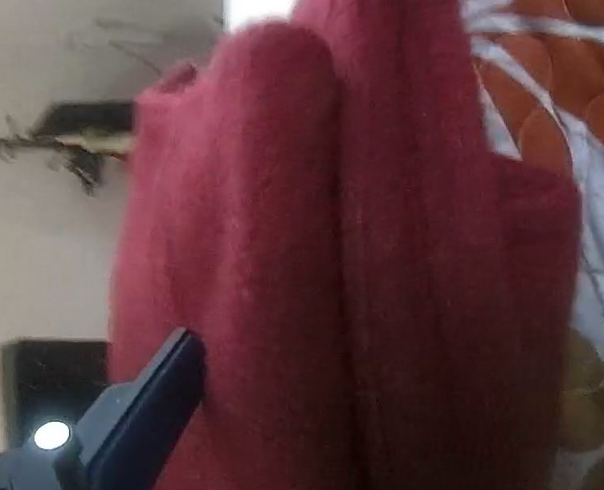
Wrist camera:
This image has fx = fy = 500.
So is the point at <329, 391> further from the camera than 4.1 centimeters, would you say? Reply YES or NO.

YES

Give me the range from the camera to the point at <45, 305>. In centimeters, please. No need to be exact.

234 centimeters

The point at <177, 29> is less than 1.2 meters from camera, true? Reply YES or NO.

NO

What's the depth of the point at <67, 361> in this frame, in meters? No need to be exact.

0.30 meters

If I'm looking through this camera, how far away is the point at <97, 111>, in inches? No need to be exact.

85 inches

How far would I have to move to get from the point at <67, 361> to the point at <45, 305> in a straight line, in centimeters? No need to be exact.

239 centimeters

